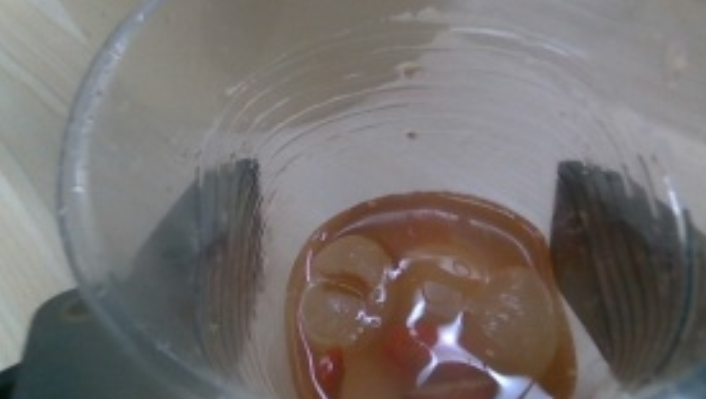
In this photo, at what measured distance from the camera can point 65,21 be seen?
23.5 cm

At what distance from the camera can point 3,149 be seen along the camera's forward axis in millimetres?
197

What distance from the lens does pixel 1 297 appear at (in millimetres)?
164

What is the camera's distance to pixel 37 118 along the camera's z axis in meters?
0.204

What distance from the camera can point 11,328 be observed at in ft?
0.516

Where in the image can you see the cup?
(454, 116)

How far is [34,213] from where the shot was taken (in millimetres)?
179
